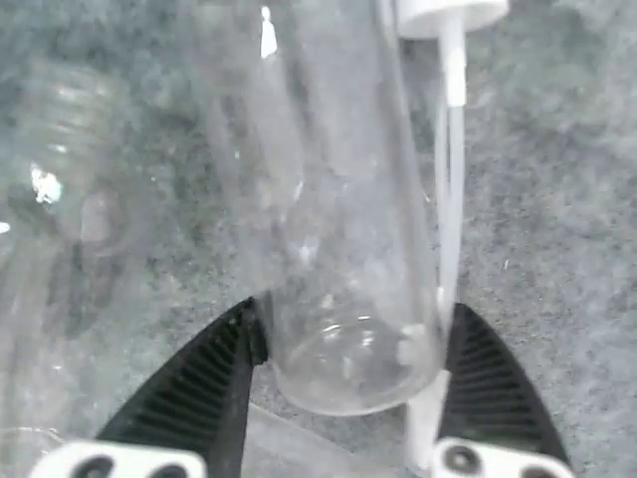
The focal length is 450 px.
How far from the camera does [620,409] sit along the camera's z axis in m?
0.16

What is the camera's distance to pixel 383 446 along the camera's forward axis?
6.11 inches

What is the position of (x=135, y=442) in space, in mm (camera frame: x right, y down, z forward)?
(-34, 36, 79)

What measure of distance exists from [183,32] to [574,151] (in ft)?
0.37

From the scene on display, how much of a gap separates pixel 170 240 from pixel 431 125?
0.08 metres

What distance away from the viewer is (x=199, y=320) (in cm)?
13.7

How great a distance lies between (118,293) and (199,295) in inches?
0.92

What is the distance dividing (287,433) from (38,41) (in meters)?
0.13

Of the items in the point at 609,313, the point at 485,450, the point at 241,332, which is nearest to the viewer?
the point at 485,450

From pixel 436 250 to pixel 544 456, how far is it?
64 mm

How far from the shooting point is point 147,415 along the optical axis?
8.4 centimetres

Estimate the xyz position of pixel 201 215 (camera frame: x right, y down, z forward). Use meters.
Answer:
(-0.036, -0.007, 0.129)

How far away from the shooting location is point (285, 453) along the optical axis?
0.15 meters

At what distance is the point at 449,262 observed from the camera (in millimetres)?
134

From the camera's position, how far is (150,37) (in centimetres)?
11.3

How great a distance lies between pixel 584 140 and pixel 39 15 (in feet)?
0.49

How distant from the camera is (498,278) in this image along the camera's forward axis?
0.454 feet

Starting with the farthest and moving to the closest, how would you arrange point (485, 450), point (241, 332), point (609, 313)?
point (609, 313) → point (241, 332) → point (485, 450)

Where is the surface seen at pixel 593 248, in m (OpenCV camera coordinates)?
(0.082, 0.003, 0.140)

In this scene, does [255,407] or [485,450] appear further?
[255,407]

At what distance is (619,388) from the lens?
15.4 cm
